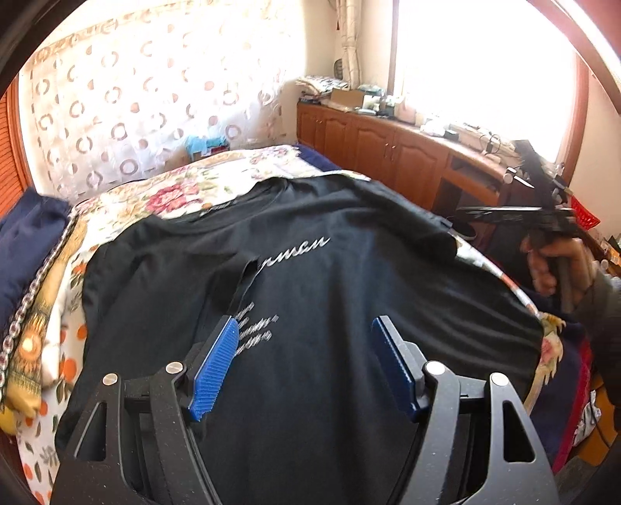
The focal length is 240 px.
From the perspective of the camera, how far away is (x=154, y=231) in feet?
0.87

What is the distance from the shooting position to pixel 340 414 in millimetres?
143

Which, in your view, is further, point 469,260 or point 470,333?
point 469,260

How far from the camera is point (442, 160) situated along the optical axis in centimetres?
102.8

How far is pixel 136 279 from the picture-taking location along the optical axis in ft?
0.67

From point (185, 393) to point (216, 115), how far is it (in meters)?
2.00

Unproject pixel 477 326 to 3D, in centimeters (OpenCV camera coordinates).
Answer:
(17.9, 6.7, 19.5)

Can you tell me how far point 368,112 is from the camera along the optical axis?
4.484ft

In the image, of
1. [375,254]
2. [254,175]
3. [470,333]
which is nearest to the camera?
[470,333]

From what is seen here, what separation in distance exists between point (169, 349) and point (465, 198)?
1635 millimetres

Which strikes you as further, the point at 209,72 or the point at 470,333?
the point at 209,72

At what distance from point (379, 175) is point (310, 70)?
122.9 centimetres

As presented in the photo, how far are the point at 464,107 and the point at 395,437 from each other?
174.7 centimetres

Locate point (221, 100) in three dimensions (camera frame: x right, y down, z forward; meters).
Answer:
(-0.647, -1.252, 1.480)

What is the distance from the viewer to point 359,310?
0.688 ft

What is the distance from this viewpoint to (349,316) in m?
0.20

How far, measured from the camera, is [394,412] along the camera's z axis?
0.14 metres

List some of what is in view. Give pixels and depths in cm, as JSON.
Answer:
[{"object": "shirt", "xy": [245, 284], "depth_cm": 22.3}]
